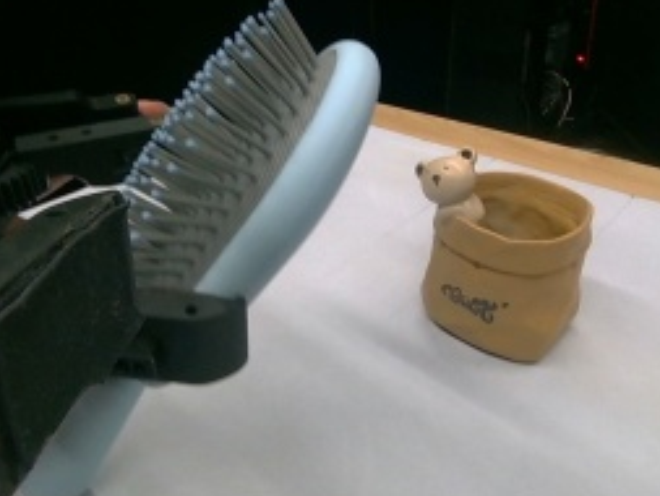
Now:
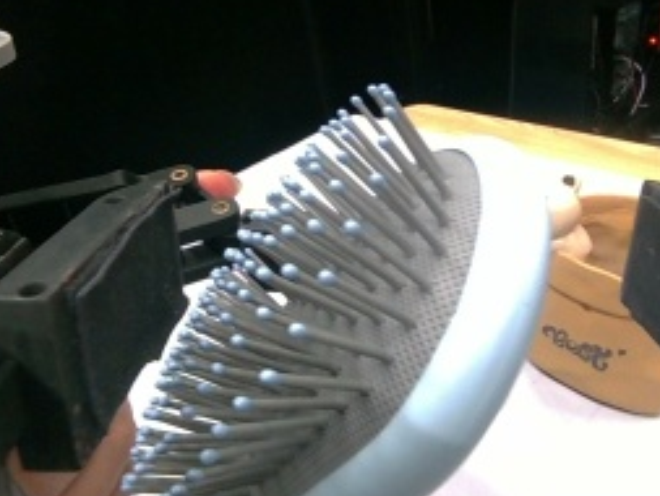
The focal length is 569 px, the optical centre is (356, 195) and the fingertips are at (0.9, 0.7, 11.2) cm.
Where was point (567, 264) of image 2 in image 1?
[463, 227]
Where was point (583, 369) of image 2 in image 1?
[473, 322]
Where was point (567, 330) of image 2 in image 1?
[461, 287]
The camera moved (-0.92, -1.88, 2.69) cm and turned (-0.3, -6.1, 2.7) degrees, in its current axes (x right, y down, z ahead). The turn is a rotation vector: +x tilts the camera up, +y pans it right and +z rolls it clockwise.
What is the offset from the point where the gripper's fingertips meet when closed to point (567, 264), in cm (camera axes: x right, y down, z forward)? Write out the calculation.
In image 1: (463, 227)
Lens distortion: small
Corrected for the turn = (463, 227) rotated by (0.3, 6.1, -2.7) degrees = (529, 218)
Shift in y = 218 - 264 = -46 px
Pixels from centre = 218 - 195 = 23 px
Depth = (focal length * move down - pixels from centre * move ahead) / shift = (569 * (-1.88) - 23 * 2.69) / (-46) = (-1069.72 - 61.87) / (-46) = -1131.59 / (-46) = 24.6 cm
Right of the camera = (x - centre x) * depth / focal length = (567 - 356) * 24.6 / 569 = 9.1 cm
Down from the camera = (y - centre y) * depth / focal length = (264 - 195) * 24.6 / 569 = 3.0 cm
Offset = (right, down, depth) - fingertips = (9.1, 3.0, 24.6) - (0.9, 0.7, 11.2) = (8.2, 2.3, 13.4) cm
Between the fingers? no
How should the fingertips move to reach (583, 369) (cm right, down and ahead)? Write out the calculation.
In image 1: (473, 322)
Lens distortion: small
Corrected for the turn = (473, 322) rotated by (0.3, 6.1, -2.7) degrees = (544, 315)
Shift in y = 315 - 369 = -54 px
Pixels from centre = 315 - 195 = 120 px
Depth = (focal length * move down - pixels from centre * move ahead) / shift = (569 * (-1.88) - 120 * 2.69) / (-54) = (-1069.72 - 322.8) / (-54) = -1392.52 / (-54) = 25.8 cm
Right of the camera = (x - centre x) * depth / focal length = (583 - 356) * 25.8 / 569 = 10.3 cm
Down from the camera = (y - centre y) * depth / focal length = (369 - 195) * 25.8 / 569 = 7.9 cm
Offset = (right, down, depth) - fingertips = (10.3, 7.9, 25.8) - (0.9, 0.7, 11.2) = (9.4, 7.2, 14.6) cm
Between the fingers? no
